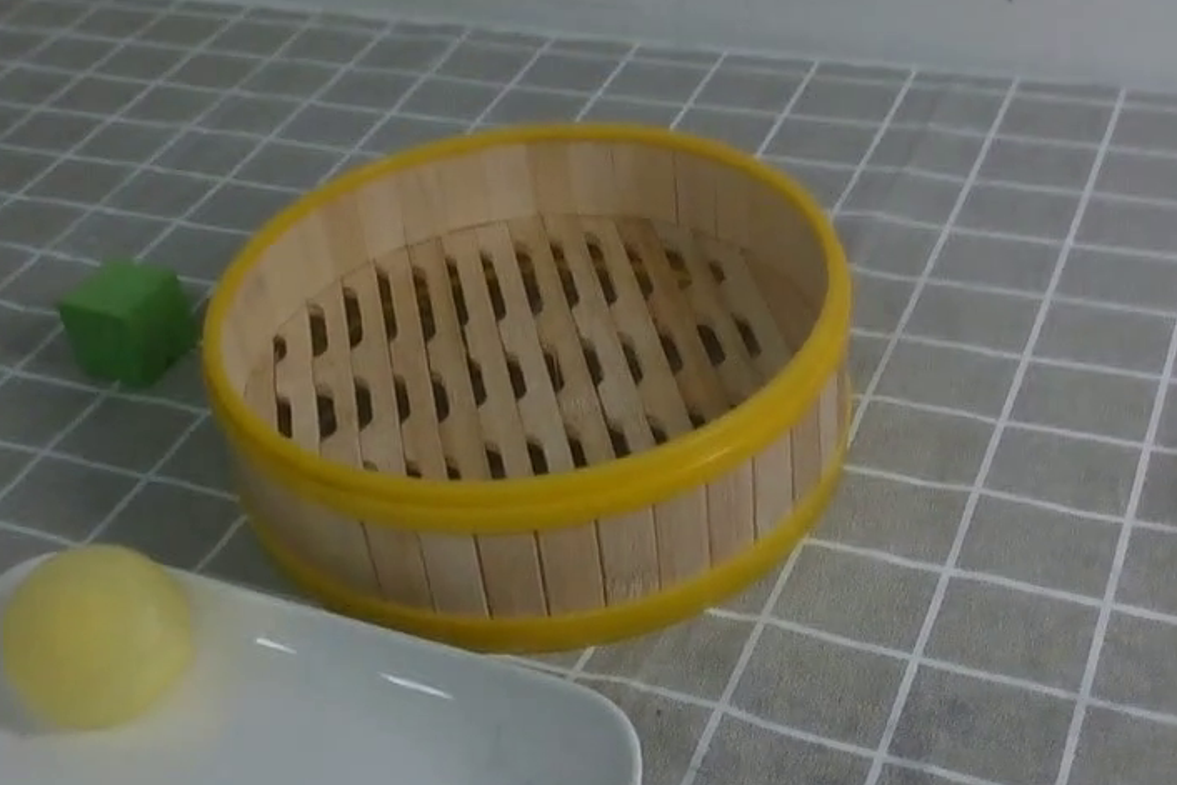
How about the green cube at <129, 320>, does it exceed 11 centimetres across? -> No
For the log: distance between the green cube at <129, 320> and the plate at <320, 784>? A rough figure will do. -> 0.24 metres
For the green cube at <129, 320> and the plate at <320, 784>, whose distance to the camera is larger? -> The green cube
